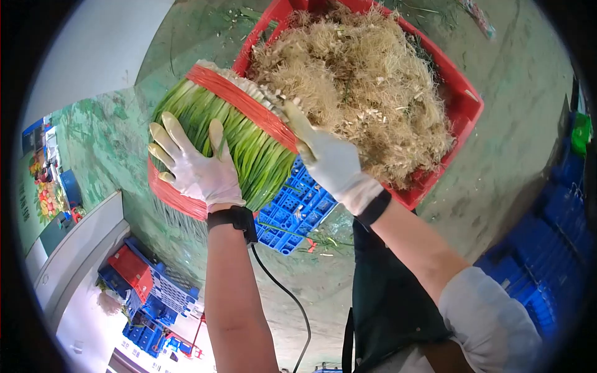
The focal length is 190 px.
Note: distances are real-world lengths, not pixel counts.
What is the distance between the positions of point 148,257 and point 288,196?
6.447 ft

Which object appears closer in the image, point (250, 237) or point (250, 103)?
point (250, 103)

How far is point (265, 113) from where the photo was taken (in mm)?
280

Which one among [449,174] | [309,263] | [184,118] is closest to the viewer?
[184,118]

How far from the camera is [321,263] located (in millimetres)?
1084

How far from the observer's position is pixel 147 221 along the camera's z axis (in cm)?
106.6

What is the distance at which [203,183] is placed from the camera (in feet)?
0.826

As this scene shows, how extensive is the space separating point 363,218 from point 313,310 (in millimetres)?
1392

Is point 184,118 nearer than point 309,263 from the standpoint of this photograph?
Yes

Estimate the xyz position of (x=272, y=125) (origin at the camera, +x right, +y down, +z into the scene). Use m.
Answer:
(-0.059, -0.100, 0.291)

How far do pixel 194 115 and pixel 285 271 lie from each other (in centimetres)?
110.4

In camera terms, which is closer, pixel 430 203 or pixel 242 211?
pixel 242 211

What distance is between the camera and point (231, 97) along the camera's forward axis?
25.3 cm

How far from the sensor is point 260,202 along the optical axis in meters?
0.375

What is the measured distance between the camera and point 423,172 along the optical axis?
1.540 feet

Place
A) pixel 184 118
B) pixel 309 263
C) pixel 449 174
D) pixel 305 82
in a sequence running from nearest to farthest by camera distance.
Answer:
pixel 184 118
pixel 305 82
pixel 449 174
pixel 309 263

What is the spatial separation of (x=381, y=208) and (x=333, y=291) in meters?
1.162

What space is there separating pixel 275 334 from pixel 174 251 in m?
1.661

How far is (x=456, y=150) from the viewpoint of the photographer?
412 mm

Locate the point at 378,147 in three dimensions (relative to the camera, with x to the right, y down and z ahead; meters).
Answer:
(0.183, -0.106, 0.473)

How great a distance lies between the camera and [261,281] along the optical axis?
4.183 feet

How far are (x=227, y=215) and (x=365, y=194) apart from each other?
0.201 meters

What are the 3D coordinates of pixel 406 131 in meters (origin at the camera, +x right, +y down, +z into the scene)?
(0.231, -0.133, 0.401)
